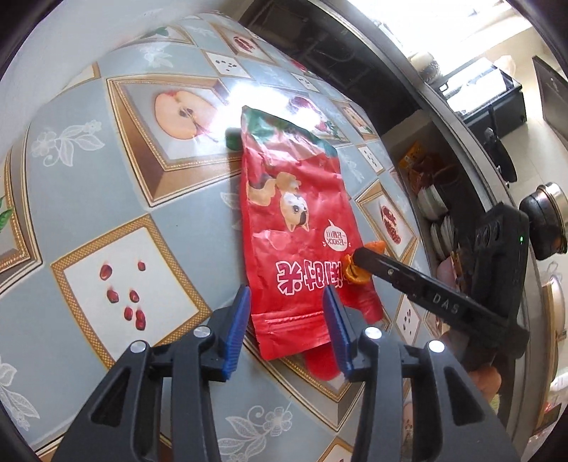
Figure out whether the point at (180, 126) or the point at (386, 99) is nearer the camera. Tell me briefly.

Pretty sure it's the point at (180, 126).

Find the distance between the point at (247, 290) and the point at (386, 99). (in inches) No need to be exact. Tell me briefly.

That's roughly 62 inches.

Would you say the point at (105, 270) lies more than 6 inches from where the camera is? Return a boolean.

False

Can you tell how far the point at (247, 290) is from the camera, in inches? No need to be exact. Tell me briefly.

Its depth is about 4 inches.

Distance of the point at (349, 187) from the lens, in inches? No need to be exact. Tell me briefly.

That's 10 inches.

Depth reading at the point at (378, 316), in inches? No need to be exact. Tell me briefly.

That's 7 inches.

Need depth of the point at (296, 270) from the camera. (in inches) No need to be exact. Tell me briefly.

It's 6 inches away.

